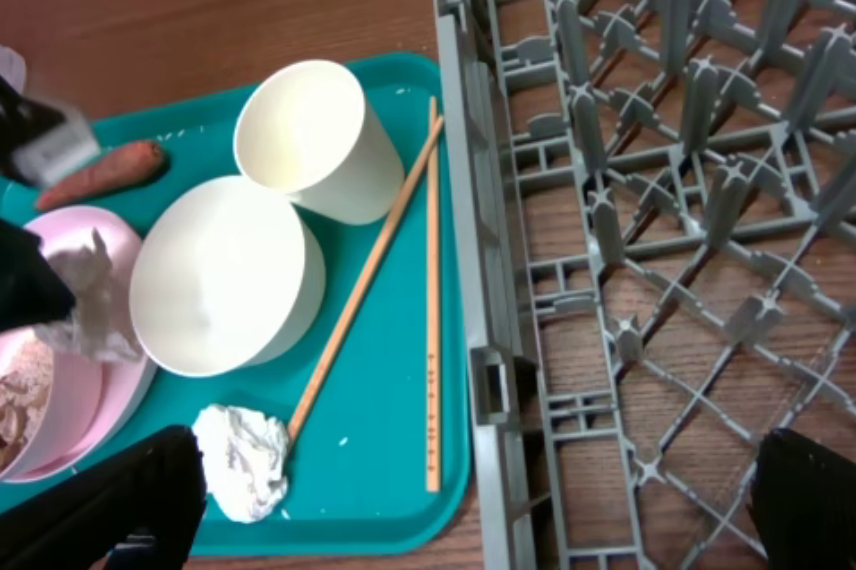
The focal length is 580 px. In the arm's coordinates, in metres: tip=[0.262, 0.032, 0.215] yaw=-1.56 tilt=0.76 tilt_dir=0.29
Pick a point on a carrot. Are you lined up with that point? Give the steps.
Carrot: at (133, 164)
Going straight down, the gripper lands at: (585, 434)
Gap right in the picture: about -0.310 m
Gap up in the picture: about 0.180 m
Picture right, in the arm's axes = (cos(yaw), sin(yaw)) = (cos(-1.56), sin(-1.56)) = (0.011, -1.000)
Picture up, in the arm's axes = (-sin(yaw), cos(yaw)) = (1.000, 0.011)
Move = gap right * picture right + gap up * picture up = -0.310 * (0.011, -1.000) + 0.180 * (1.000, 0.011) = (0.177, 0.312) m
Target = tip + move = (0.262, 0.032) + (0.177, 0.312) = (0.439, 0.344) m
Distance to move = sqrt(0.177^2 + 0.312^2) = 0.359 m
Lined up (within 0.02 m)? 0.359 >= 0.02, so no
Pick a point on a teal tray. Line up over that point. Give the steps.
Teal tray: at (360, 506)
Going straight down, the gripper lands at: (585, 434)
Gap right in the picture: about -0.125 m
Gap up in the picture: about -0.040 m
Picture right, in the arm's axes = (cos(yaw), sin(yaw)) = (cos(-1.56), sin(-1.56)) = (0.011, -1.000)
Picture up, in the arm's axes = (-sin(yaw), cos(yaw)) = (1.000, 0.011)
Move = gap right * picture right + gap up * picture up = -0.125 * (0.011, -1.000) + (-0.040) * (1.000, 0.011) = (-0.041, 0.125) m
Target = tip + move = (0.262, 0.032) + (-0.041, 0.125) = (0.221, 0.157) m
Distance to move = sqrt((-0.041)^2 + 0.125^2) = 0.132 m
Lined up before the move (within 0.02 m)? 0.132 >= 0.02, so no
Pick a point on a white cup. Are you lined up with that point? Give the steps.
White cup: at (316, 151)
Going straight down, the gripper lands at: (585, 434)
Gap right in the picture: about -0.148 m
Gap up in the picture: about 0.159 m
Picture right, in the arm's axes = (cos(yaw), sin(yaw)) = (cos(-1.56), sin(-1.56)) = (0.011, -1.000)
Picture up, in the arm's axes = (-sin(yaw), cos(yaw)) = (1.000, 0.011)
Move = gap right * picture right + gap up * picture up = -0.148 * (0.011, -1.000) + 0.159 * (1.000, 0.011) = (0.157, 0.150) m
Target = tip + move = (0.262, 0.032) + (0.157, 0.150) = (0.419, 0.182) m
Distance to move = sqrt(0.157^2 + 0.150^2) = 0.217 m
Lined up (within 0.02 m)? 0.217 >= 0.02, so no
